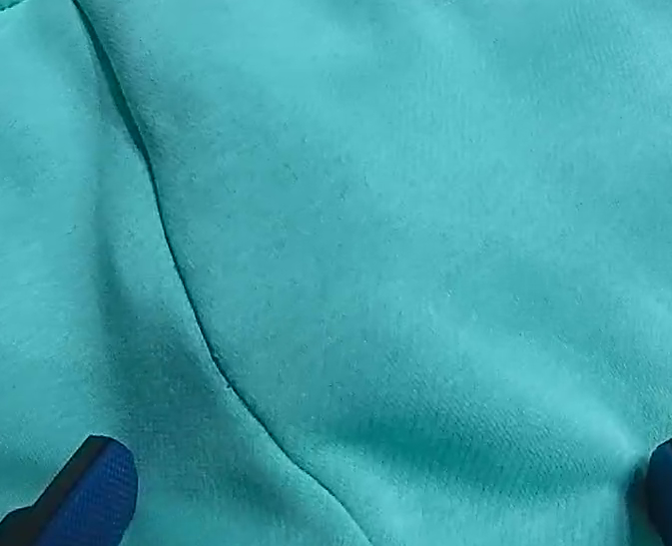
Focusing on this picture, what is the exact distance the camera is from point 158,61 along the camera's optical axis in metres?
0.133

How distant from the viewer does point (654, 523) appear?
0.095 meters

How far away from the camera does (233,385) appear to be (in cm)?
10.6

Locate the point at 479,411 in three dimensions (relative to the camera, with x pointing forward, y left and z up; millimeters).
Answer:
(100, -24, -23)

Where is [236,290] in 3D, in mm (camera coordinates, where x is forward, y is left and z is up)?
(112, 18, -3)

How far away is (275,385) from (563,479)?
0.053m

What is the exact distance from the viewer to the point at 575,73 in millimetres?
136

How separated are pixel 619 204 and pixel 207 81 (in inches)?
3.70

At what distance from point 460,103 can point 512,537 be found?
9.1cm

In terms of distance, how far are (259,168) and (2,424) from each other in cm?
7.2

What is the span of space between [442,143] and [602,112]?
0.136 ft

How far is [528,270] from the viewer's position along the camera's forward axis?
115 mm

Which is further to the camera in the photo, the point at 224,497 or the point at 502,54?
the point at 502,54

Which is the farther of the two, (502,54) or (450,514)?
(502,54)

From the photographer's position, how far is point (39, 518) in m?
0.079

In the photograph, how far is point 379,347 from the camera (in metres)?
0.104

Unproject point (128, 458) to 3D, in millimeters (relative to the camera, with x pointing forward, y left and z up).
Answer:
(100, 36, -32)

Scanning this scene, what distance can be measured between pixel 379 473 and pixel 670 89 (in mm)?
115

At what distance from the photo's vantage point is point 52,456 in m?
0.104

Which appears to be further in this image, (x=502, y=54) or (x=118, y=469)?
(x=502, y=54)

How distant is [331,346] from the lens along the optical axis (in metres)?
0.106
